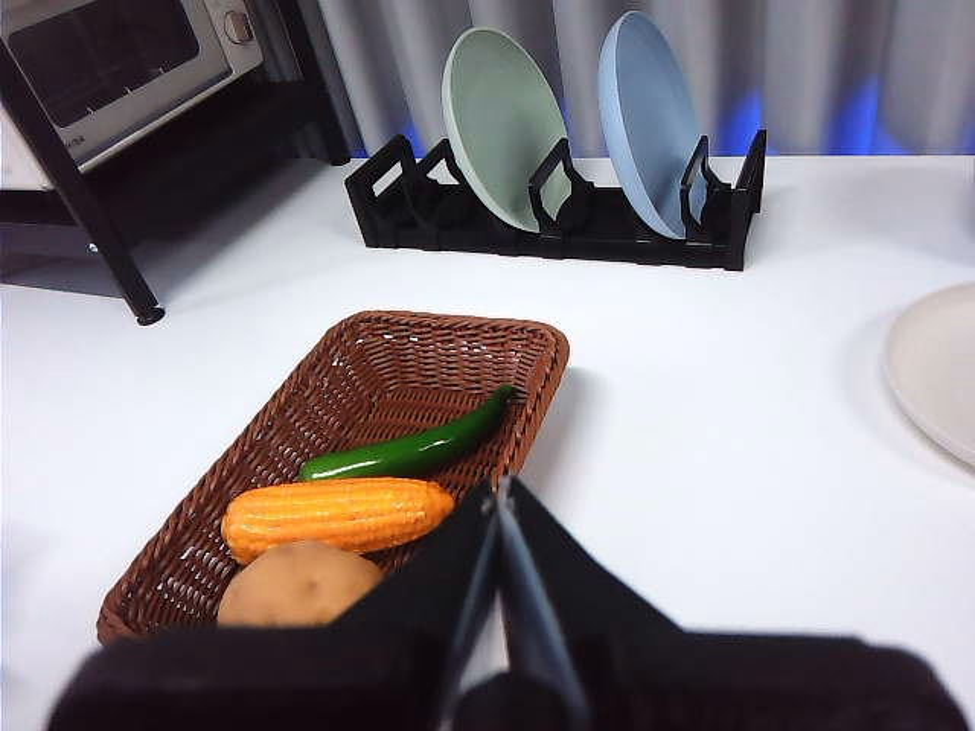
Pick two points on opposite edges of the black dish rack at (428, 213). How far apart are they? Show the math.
Physical span: about 11.6 cm
Edge pixels: (555, 145), (557, 258)
Span in the image = sqrt((557 - 555)^2 + (258 - 145)^2) = 113 px
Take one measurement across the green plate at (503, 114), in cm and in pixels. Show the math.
Physical span: about 19.1 cm
Edge pixels: (472, 30), (538, 228)
Span in the image = sqrt((538 - 472)^2 + (228 - 30)^2) = 209 px
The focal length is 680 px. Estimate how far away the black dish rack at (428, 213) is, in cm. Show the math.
Depth = focal length * physical span / span in the image = 680 * 11.6 / 113 = 69.8 cm
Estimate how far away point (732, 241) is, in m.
0.601
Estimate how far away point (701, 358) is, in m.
0.535
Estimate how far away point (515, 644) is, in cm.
10.8
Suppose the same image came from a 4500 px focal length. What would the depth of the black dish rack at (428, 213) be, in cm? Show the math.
Depth = focal length * physical span / span in the image = 4500 * 11.6 / 113 = 461.9 cm
